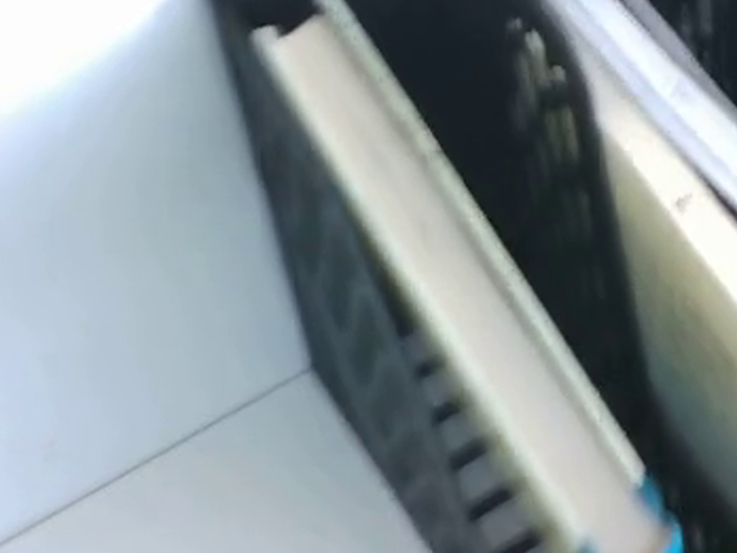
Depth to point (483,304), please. 35.4 centimeters
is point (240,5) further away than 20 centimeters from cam yes
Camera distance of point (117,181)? 47.2 centimeters
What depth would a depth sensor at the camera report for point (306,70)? 39.4 centimeters
